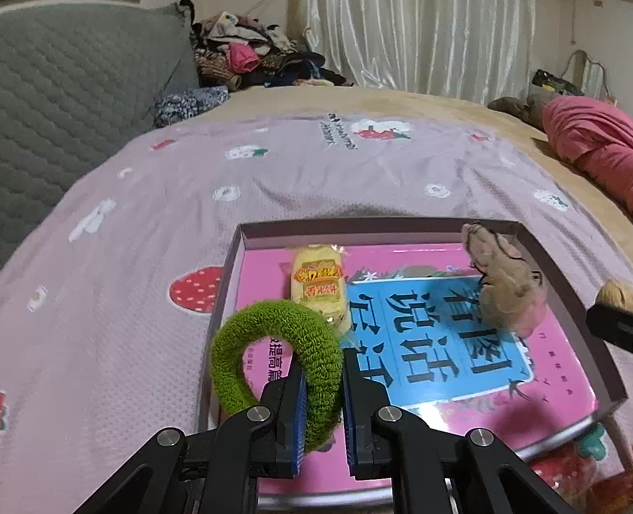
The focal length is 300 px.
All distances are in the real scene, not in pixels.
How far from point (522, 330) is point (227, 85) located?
62.13 inches

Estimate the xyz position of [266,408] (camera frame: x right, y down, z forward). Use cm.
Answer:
(-1.5, 4.5, 7.9)

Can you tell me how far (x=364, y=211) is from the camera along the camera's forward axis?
31.4 cm

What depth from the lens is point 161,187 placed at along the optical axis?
389 millimetres

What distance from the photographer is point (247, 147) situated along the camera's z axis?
491mm

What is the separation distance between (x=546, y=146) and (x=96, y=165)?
1.331 meters

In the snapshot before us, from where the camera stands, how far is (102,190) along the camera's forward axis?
398 millimetres

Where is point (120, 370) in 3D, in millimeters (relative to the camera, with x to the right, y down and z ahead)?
(-151, 83, 177)

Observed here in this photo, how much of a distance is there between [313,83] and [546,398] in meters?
1.745

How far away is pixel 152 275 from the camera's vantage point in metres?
0.256

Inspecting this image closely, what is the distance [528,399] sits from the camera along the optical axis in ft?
0.505

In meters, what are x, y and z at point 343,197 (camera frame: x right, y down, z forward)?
(0.032, -0.070, 0.342)

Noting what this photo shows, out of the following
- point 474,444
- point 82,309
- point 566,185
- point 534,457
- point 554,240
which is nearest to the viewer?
point 474,444

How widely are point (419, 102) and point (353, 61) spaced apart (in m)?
1.222

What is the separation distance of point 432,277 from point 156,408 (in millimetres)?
247

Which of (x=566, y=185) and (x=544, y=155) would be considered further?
(x=544, y=155)

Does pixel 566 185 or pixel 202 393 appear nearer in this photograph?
pixel 202 393

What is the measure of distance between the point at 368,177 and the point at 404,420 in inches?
13.93

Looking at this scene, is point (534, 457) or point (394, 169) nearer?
point (534, 457)

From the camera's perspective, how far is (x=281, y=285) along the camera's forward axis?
24.6cm

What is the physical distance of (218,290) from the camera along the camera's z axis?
0.206 m

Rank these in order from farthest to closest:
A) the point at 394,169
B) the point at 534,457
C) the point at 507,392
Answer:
the point at 394,169, the point at 507,392, the point at 534,457

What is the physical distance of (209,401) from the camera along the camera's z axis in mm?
150
